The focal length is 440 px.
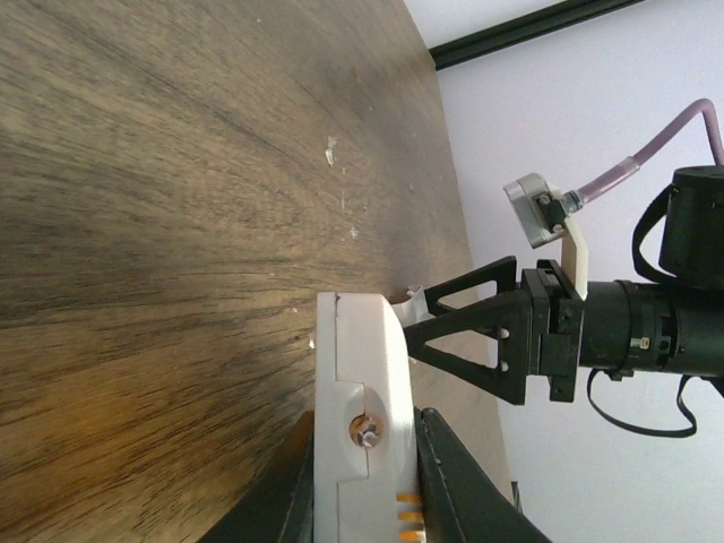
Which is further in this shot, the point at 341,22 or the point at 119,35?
the point at 341,22

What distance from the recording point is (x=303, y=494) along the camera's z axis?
0.216 feet

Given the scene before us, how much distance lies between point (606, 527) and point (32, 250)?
831 mm

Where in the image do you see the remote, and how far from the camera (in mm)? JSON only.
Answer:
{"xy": [360, 375], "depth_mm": 83}

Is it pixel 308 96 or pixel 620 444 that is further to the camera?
pixel 620 444

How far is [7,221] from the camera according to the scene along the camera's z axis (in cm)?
8.3

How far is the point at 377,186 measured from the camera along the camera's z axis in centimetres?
30.9

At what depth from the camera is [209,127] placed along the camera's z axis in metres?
0.145

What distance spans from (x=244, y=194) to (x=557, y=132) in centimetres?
67.5

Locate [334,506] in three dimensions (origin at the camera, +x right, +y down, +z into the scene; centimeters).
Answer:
(-0.5, 3.9, 7.4)

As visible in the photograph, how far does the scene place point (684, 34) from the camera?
64.2cm

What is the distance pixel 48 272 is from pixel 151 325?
27 millimetres

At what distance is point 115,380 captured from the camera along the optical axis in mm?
97

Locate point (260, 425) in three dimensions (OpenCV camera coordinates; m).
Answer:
(-0.034, 0.048, 0.142)

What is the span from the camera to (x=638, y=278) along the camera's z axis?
65.7 cm

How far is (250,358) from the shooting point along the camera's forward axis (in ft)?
0.471

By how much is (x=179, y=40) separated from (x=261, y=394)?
0.116 metres

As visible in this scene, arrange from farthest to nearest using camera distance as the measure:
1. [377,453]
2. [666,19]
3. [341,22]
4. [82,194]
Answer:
[666,19], [341,22], [82,194], [377,453]
